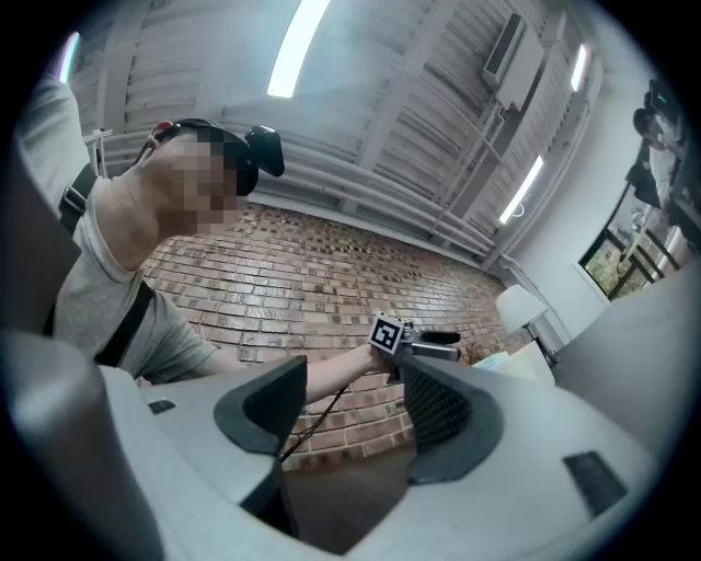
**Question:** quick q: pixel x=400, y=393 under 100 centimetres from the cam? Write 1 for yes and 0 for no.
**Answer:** 1

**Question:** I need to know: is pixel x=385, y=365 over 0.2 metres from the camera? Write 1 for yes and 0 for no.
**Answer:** 1

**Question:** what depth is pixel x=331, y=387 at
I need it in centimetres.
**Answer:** 28.5 centimetres

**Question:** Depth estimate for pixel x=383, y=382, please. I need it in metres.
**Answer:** 0.663 metres

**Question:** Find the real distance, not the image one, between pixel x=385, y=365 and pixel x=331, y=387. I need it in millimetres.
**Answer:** 112 millimetres

